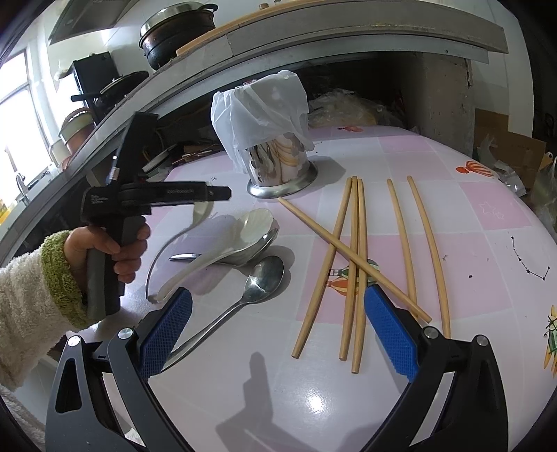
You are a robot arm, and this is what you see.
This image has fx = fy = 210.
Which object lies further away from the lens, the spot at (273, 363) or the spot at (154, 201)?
spot at (154, 201)
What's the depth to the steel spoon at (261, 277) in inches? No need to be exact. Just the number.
7
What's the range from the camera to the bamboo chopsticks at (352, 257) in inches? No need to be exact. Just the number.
7
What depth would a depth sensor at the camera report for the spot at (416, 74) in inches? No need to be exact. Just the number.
12
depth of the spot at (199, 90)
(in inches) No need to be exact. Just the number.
16
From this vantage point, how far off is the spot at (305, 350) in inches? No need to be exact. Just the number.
5
